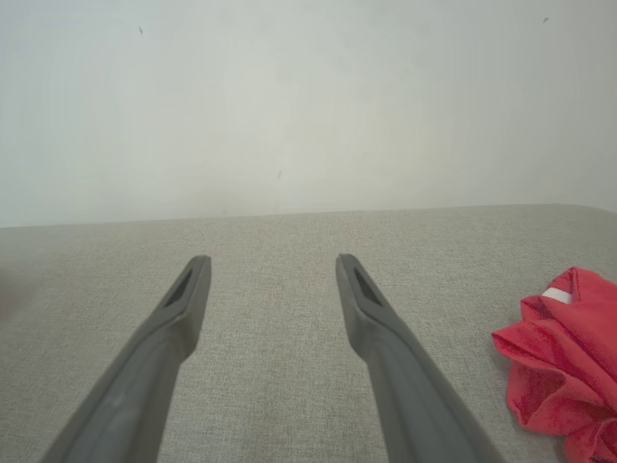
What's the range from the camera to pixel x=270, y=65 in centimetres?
I'd estimate 45.9 cm.

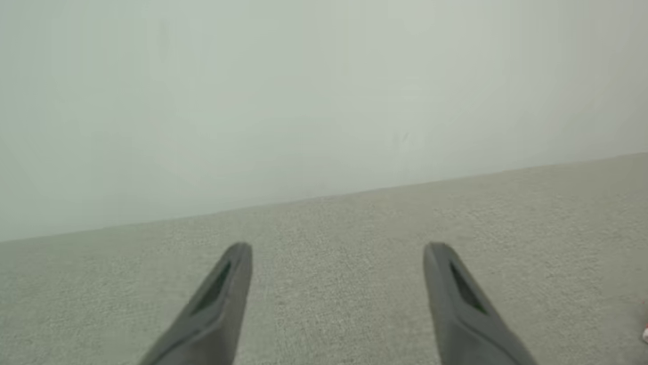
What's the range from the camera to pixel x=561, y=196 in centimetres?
I'd estimate 37.9 cm.

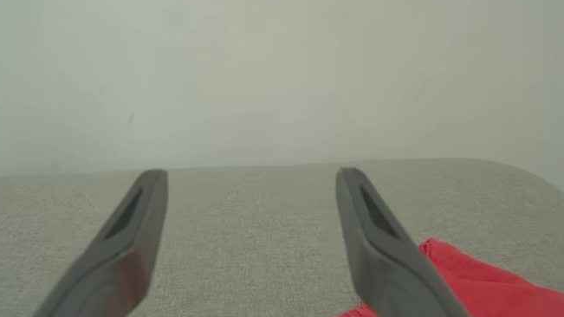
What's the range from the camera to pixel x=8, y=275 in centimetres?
I'd estimate 27.0 cm.

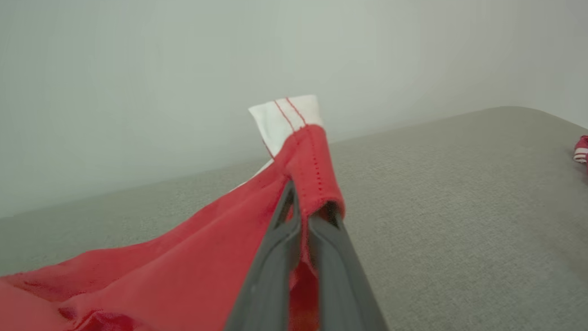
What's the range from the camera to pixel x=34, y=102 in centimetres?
I'd estimate 39.2 cm.

